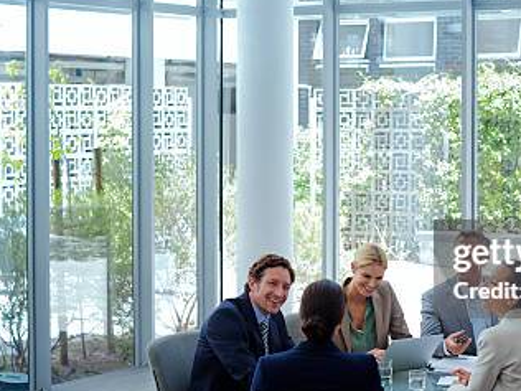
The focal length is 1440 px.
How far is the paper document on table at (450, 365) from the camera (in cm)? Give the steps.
Edges: (429, 366), (475, 363)
Actual size ≈ 21.1 cm
Size in pixels = √((475 - 429)² + (366 - 363)²) = 46 px
Distance = focal length · actual size / size in pixels = 1440 · 21.1 / 46 = 660.5 cm
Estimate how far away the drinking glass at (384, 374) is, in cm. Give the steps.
Edges: (384, 356), (386, 388)
Actual size ≈ 13.9 cm
Size in pixels = √((386 - 384)² + (388 - 356)²) = 32 px
Distance = focal length · actual size / size in pixels = 1440 · 13.9 / 32 = 625.5 cm
